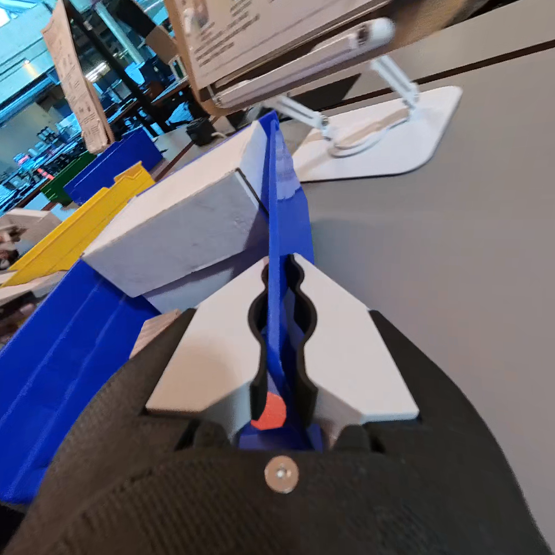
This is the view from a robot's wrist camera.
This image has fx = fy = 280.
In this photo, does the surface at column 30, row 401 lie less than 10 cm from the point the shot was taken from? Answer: no
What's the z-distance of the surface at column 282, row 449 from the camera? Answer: approx. 12.8 cm
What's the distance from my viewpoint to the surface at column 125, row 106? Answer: approx. 362.8 cm
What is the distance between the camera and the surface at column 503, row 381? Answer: approx. 16.1 cm
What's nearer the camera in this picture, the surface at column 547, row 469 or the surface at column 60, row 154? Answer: the surface at column 547, row 469
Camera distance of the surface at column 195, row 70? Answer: approx. 35.7 cm
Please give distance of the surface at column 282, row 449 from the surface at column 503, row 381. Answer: approx. 13.5 cm
